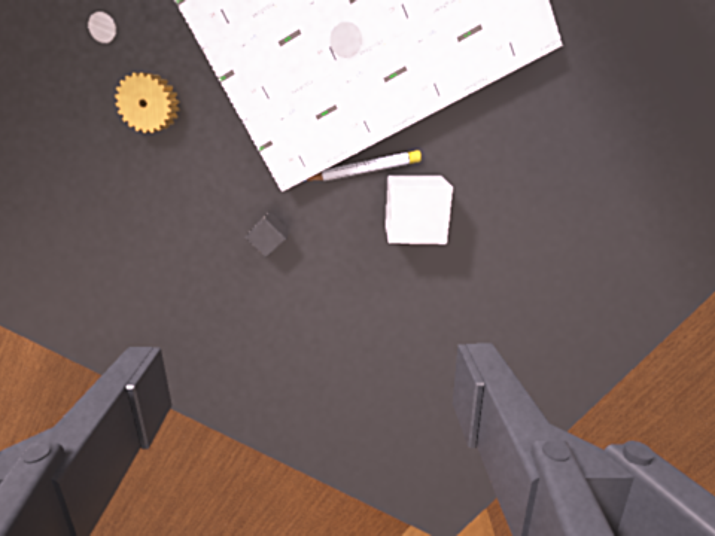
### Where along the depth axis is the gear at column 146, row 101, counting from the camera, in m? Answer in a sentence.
Looking through the camera, the gear at column 146, row 101 is about 0.376 metres away.

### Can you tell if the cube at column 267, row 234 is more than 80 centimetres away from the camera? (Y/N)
N.

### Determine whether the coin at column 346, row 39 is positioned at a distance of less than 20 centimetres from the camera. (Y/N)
N.

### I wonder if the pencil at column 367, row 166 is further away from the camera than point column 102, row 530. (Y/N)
N.

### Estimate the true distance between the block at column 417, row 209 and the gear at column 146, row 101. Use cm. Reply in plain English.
Straight-line distance, the block at column 417, row 209 to the gear at column 146, row 101: 25.5 centimetres.

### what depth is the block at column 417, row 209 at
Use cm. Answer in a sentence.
The block at column 417, row 209 appears at a camera distance of 36.9 centimetres.

